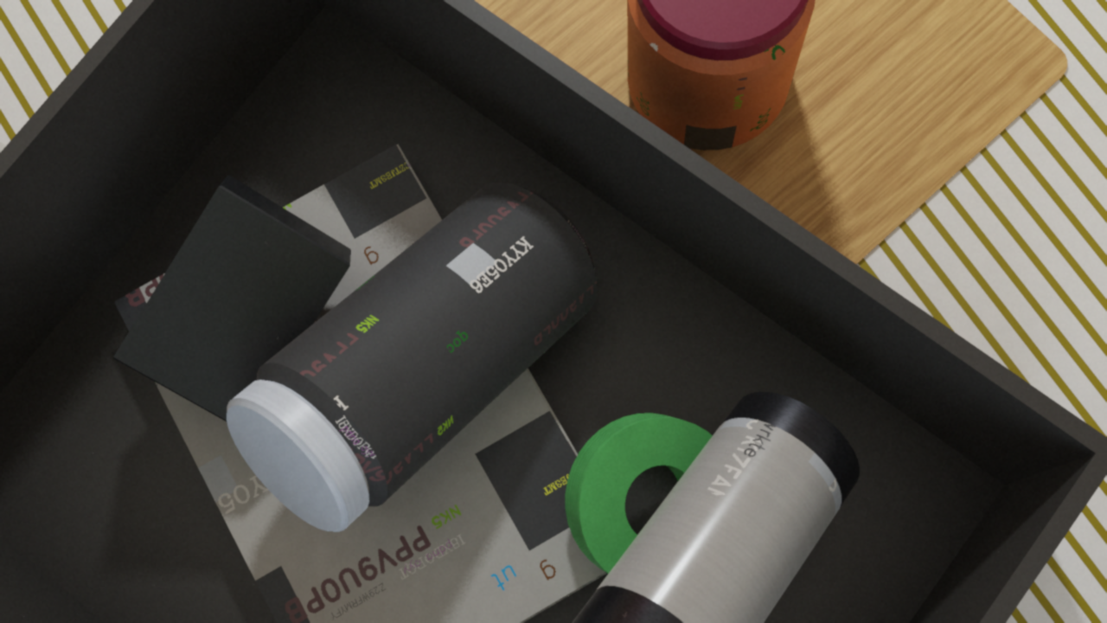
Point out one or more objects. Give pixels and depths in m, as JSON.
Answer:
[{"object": "box", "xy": [233, 298], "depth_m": 0.543}]

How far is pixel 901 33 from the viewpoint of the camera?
63.6 cm

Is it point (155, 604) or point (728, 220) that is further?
point (155, 604)

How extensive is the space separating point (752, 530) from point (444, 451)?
0.15m

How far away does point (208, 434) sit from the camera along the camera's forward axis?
587 mm

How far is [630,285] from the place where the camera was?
0.61 m

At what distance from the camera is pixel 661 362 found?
0.60 meters

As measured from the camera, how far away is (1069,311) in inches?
23.81

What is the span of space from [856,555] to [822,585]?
2.0cm

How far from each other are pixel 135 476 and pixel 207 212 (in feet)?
0.47

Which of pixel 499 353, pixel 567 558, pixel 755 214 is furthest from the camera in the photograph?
pixel 567 558

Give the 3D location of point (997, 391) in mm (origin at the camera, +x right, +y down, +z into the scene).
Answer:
(160, 29, 484)

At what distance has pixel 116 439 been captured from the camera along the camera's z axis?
61.1 centimetres

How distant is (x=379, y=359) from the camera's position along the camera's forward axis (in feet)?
1.65

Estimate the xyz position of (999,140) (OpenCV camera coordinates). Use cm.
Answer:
(20.7, -7.9, 62.4)

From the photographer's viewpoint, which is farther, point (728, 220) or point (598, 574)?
point (598, 574)

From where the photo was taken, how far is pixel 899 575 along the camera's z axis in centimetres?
57.8

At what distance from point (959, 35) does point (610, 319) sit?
0.21m
